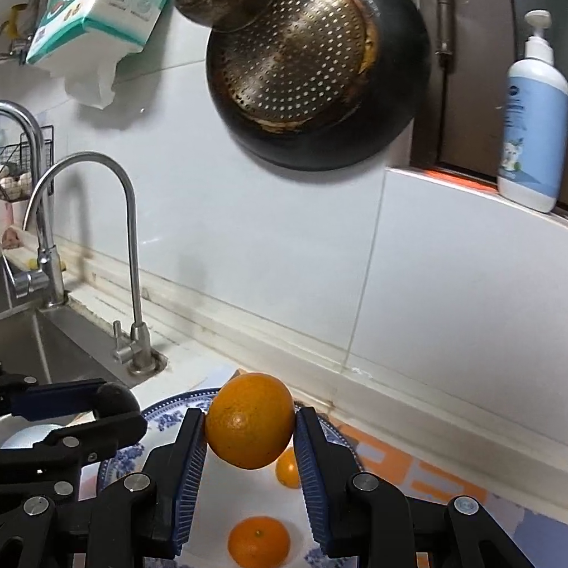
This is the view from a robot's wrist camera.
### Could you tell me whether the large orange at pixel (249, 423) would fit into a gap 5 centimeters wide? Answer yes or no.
yes

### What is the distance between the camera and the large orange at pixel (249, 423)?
10.5 centimeters

